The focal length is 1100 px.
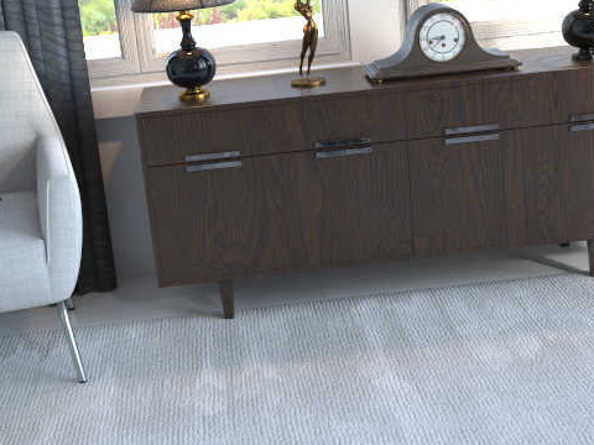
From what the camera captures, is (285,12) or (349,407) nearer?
(349,407)

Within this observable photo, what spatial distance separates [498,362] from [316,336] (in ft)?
1.63

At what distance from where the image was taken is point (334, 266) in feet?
9.78

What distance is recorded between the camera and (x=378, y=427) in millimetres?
2367

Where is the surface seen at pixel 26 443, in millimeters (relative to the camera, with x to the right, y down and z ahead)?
(-599, 490, 2442)

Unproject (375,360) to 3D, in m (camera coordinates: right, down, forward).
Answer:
(0.19, 0.34, 2.70)

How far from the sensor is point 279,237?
9.65 ft

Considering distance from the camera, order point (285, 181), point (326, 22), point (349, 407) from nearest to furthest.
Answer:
point (349, 407), point (285, 181), point (326, 22)

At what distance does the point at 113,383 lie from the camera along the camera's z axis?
270 centimetres

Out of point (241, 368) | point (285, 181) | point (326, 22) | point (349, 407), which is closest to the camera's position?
point (349, 407)

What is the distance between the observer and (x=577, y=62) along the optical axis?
116 inches

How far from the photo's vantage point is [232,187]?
2.89 m

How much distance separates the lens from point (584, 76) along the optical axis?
287 cm

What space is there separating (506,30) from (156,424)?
5.40 feet

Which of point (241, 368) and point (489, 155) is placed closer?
point (241, 368)

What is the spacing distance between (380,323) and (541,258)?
64cm

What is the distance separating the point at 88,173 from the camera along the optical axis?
3213mm

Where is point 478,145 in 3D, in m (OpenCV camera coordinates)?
(0.48, -0.21, 2.91)

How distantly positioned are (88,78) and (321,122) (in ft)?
2.43

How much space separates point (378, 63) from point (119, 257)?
41.5 inches

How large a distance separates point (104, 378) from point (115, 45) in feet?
3.49

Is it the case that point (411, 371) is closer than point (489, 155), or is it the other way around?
point (411, 371)

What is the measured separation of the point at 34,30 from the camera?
3112mm
